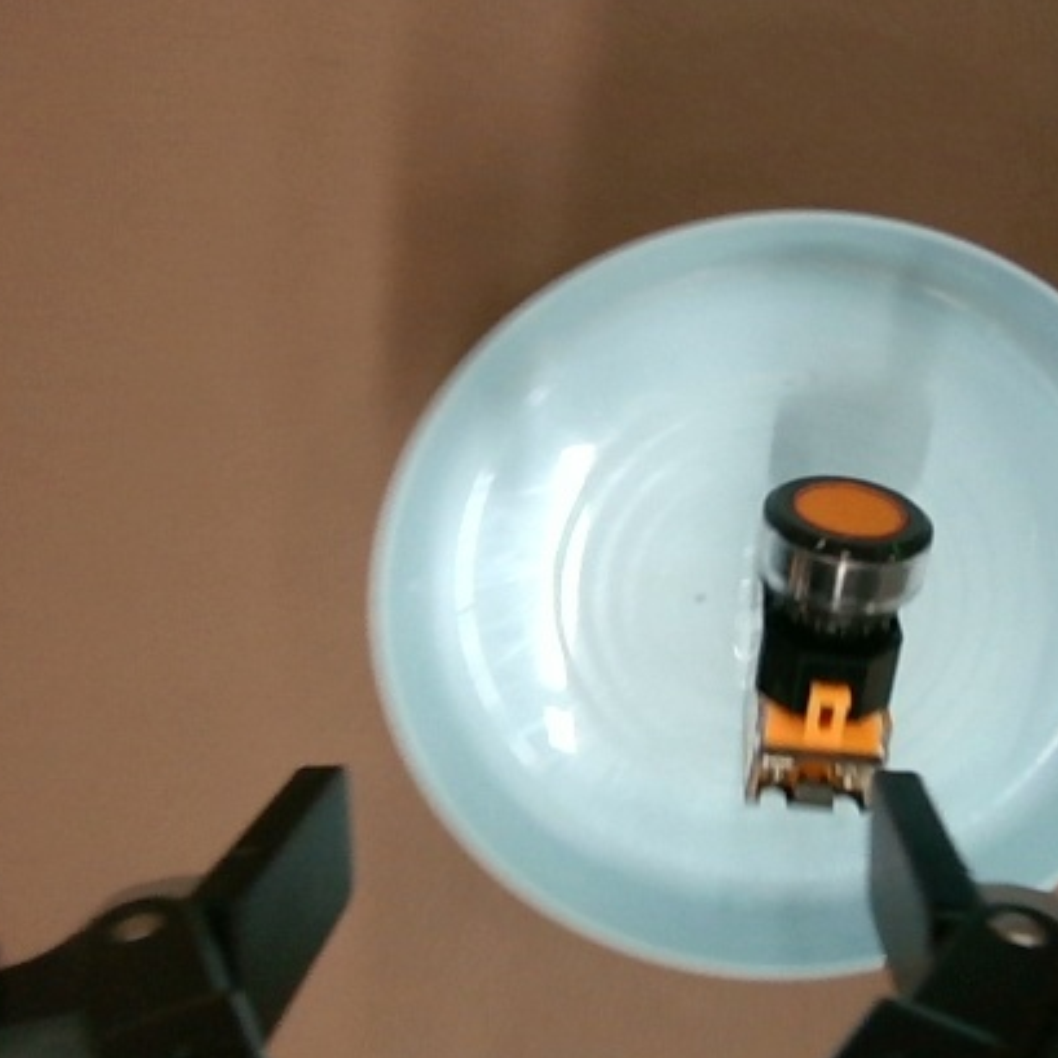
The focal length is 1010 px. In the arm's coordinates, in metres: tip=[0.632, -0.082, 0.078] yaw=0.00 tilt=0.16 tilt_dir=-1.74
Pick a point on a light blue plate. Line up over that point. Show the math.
Light blue plate: pixel (614, 604)
Spot straight below the gripper: (637, 642)
Error right in the picture ≈ -0.005 m
Error up in the picture ≈ 0.010 m
Picture right, in the arm's axes = (cos(yaw), sin(yaw)) = (cos(0.00), sin(0.00)) = (1.000, 0.000)
Picture up, in the arm's axes = (-sin(yaw), cos(yaw)) = (0.000, 1.000)
Move = error right · picture right + error up · picture up = -0.005 · (1.000, 0.000) + 0.010 · (0.000, 1.000) = (-0.005, 0.010) m
New position = tip + move = (0.632, -0.082) + (-0.005, 0.010) = (0.627, -0.072) m
Length of the move = √((-0.005)² + 0.010²) = 0.011 m
Lined up to begin with (within 0.02 m)? 0.011 < 0.02, so yes
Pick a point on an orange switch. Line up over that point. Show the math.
Orange switch: pixel (834, 635)
Spot straight below the gripper: (637, 642)
Error right in the picture ≈ 0.042 m
Error up in the picture ≈ 0.017 m
Picture right, in the arm's axes = (cos(yaw), sin(yaw)) = (cos(0.00), sin(0.00)) = (1.000, 0.000)
Picture up, in the arm's axes = (-sin(yaw), cos(yaw)) = (0.000, 1.000)
Move = error right · picture right + error up · picture up = 0.042 · (1.000, 0.000) + 0.017 · (0.000, 1.000) = (0.042, 0.017) m
New position = tip + move = (0.632, -0.082) + (0.042, 0.017) = (0.674, -0.065) m
Length of the move = √(0.042² + 0.017²) = 0.045 m
Lined up to begin with (within 0.02 m)? 0.045 ≥ 0.02, so no
